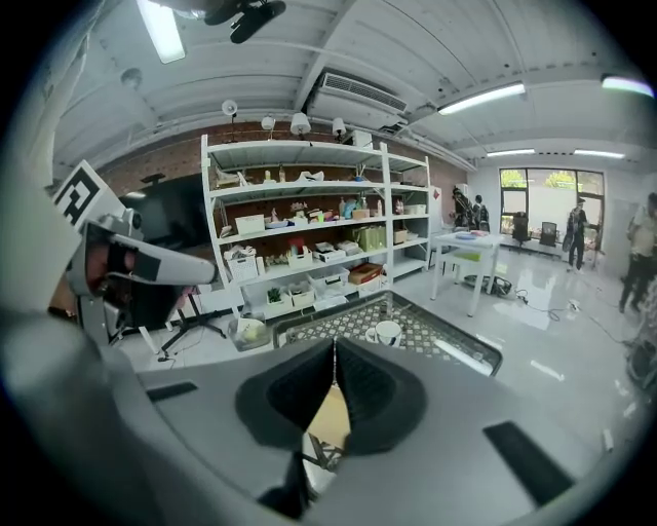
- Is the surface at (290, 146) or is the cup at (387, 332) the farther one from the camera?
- The surface at (290, 146)
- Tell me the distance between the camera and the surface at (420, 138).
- 2.29 m
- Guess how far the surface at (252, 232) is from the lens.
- 1.27 m
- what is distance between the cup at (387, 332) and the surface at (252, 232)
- 1.32 m
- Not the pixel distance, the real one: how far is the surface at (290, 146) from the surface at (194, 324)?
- 2.42 m
